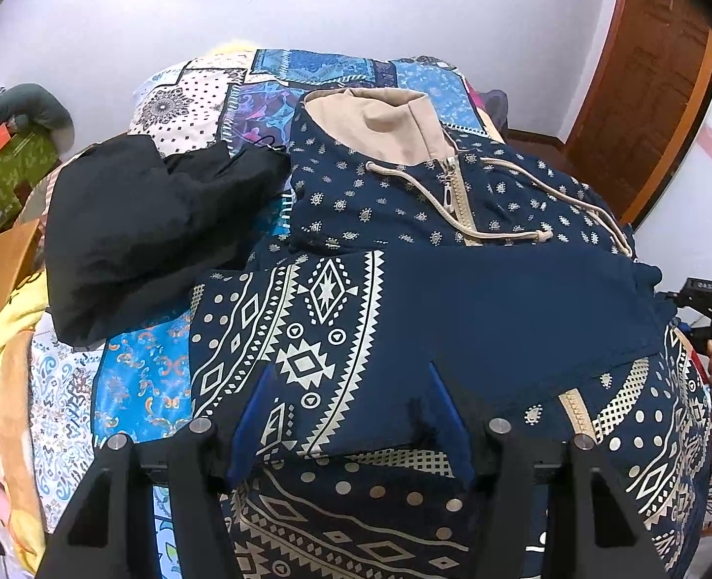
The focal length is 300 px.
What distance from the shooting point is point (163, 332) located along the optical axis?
248mm

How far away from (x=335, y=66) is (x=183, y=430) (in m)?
0.65

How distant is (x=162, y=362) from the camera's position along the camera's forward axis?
230mm

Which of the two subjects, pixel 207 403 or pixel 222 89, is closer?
pixel 207 403

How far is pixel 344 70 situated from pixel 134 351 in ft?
1.94

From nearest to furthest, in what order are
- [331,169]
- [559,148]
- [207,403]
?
[207,403], [331,169], [559,148]

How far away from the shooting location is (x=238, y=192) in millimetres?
231

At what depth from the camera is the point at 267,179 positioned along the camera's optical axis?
251 millimetres

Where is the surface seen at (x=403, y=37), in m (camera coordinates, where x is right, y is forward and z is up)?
(0.220, 1.008, 1.142)

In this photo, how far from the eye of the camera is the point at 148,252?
0.676 feet

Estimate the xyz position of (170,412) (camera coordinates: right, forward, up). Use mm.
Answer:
(-157, 206, -104)

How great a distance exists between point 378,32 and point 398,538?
1.52m

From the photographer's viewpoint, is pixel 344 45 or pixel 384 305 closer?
pixel 384 305

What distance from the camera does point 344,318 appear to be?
0.20 meters

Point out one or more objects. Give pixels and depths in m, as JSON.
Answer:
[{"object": "hoodie", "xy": [399, 208], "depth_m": 0.245}, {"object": "folded sleeve", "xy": [522, 307], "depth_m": 0.186}, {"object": "black garment", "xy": [143, 228], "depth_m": 0.196}, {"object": "tan hood", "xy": [374, 125], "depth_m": 0.294}]

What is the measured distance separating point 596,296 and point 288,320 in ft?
0.79

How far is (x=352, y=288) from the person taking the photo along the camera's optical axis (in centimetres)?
21.3

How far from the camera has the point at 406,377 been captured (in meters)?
0.18
